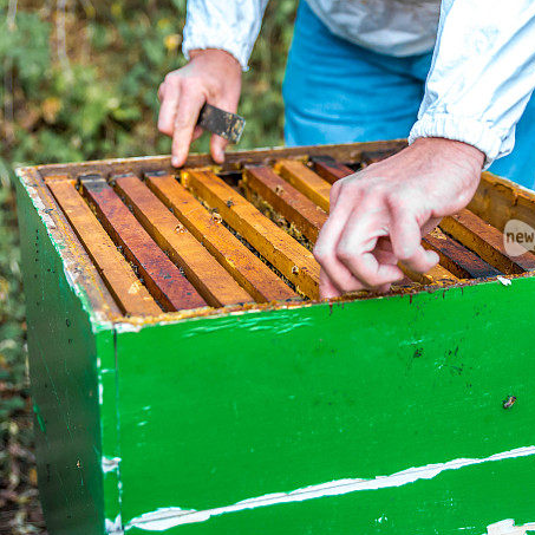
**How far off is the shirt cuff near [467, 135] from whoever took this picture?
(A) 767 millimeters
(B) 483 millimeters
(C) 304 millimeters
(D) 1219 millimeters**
(D) 1219 millimeters

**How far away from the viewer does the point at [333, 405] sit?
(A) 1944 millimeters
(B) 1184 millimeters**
(B) 1184 millimeters

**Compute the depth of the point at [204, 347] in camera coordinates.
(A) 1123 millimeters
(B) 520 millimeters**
(A) 1123 millimeters

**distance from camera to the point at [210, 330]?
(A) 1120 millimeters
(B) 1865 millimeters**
(A) 1120 millimeters

